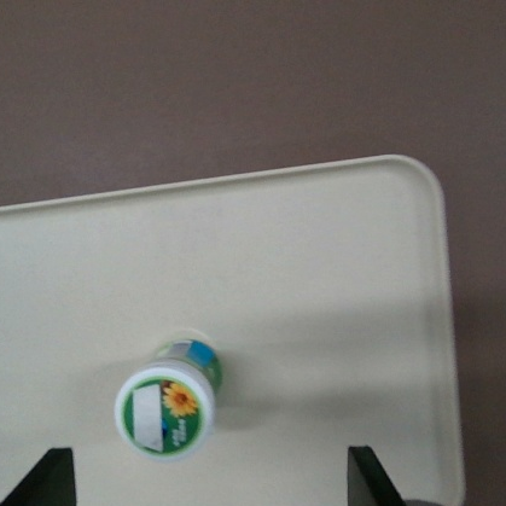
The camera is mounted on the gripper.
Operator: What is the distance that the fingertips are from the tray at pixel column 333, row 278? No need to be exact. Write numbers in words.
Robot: Eight inches.
